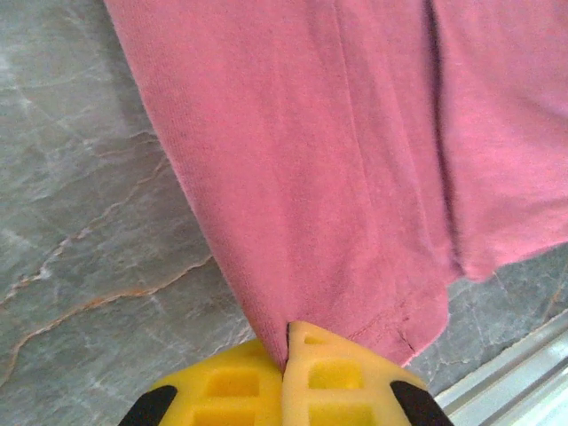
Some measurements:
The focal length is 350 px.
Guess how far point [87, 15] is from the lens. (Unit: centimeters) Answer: 9.6cm
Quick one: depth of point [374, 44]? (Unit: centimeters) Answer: 13.4cm
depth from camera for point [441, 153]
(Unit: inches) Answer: 6.2in
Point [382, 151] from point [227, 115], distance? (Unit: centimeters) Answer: 6.8cm
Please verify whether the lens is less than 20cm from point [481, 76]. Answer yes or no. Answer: Yes
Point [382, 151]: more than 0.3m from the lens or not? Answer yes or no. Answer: No
